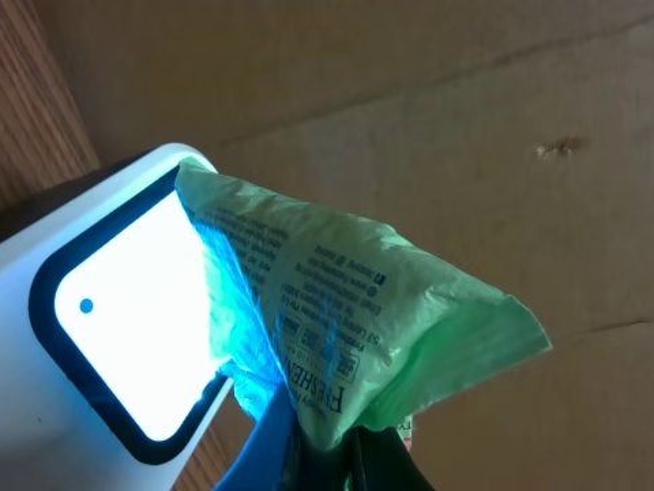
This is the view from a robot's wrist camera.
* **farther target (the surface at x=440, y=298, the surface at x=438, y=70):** surface at x=438, y=70
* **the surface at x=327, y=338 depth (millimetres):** 81
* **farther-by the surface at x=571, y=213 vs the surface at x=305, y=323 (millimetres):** 130
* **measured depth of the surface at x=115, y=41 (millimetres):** 229
